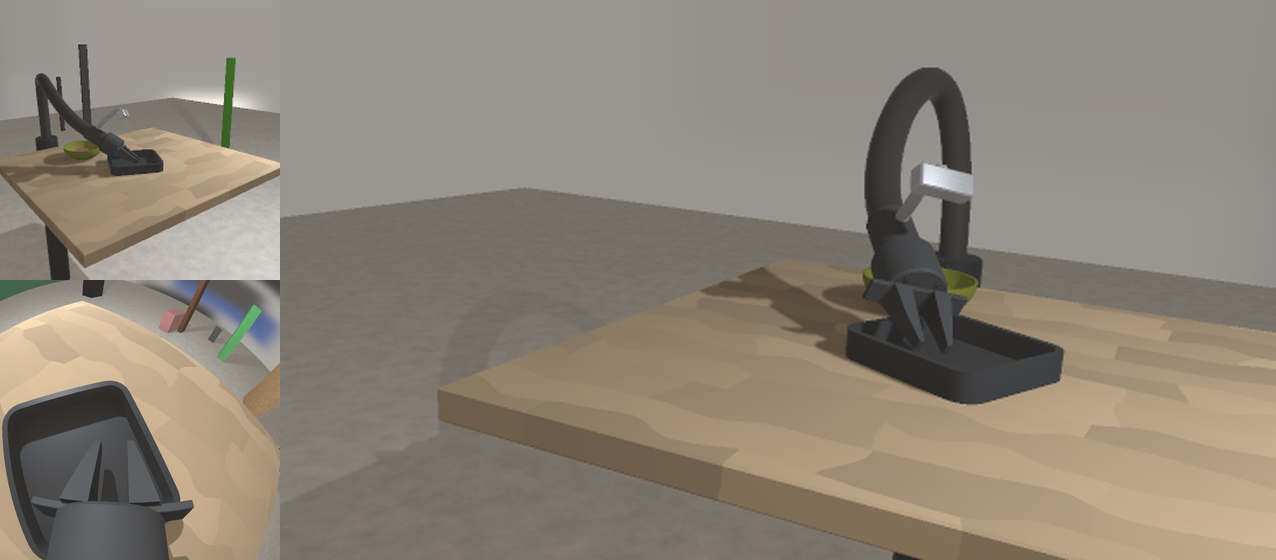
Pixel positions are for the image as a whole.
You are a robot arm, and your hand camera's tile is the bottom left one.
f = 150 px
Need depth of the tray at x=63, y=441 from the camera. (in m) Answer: Approx. 0.145 m.
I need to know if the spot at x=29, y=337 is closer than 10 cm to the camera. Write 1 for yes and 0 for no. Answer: 0
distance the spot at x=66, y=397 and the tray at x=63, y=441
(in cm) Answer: Approx. 4.9 cm.
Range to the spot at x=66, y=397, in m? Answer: Approx. 0.147 m.
